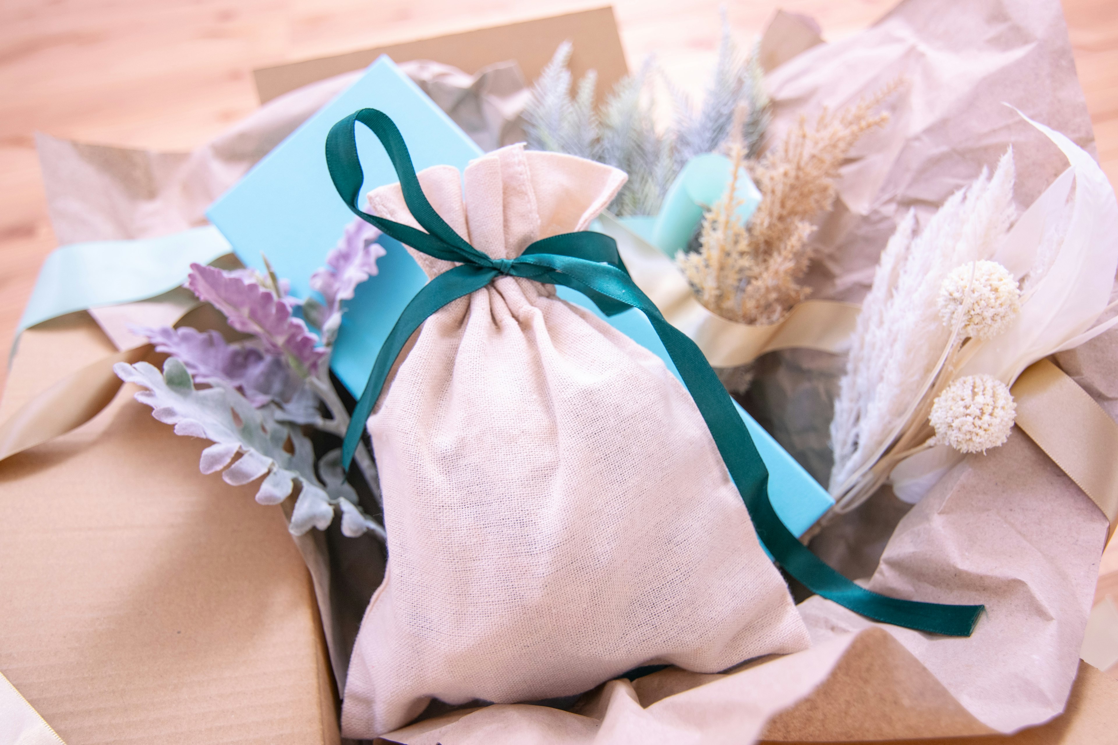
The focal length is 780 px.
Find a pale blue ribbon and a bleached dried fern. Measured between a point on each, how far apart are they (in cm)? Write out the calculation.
Pale blue ribbon: at (116, 273), depth: about 28.6 cm
Bleached dried fern: at (911, 330), depth: about 22.6 cm
Offset across the image: about 26.5 cm
Depth offset = 28.6 - 22.6 = 6.0 cm
Total distance = sqrt(offset across the image^2 + depth offset^2) = sqrt(26.5^2 + 6.0^2) = 27.2 cm
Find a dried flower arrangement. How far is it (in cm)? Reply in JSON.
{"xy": [266, 384], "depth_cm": 26.2}
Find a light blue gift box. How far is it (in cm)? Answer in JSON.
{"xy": [319, 221], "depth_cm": 27.1}
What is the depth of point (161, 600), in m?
0.223
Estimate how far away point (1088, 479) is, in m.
0.213
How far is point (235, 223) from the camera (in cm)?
27.3
